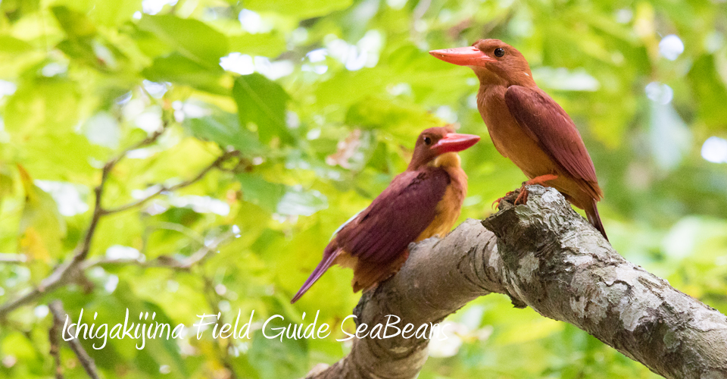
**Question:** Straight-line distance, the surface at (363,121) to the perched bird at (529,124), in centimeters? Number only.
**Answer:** 26.6

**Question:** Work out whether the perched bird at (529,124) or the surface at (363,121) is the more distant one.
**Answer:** surface at (363,121)

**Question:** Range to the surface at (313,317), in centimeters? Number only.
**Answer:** 93.9

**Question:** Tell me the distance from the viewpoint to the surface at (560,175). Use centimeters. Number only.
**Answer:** 70.7

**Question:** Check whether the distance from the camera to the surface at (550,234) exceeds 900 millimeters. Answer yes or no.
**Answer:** No.

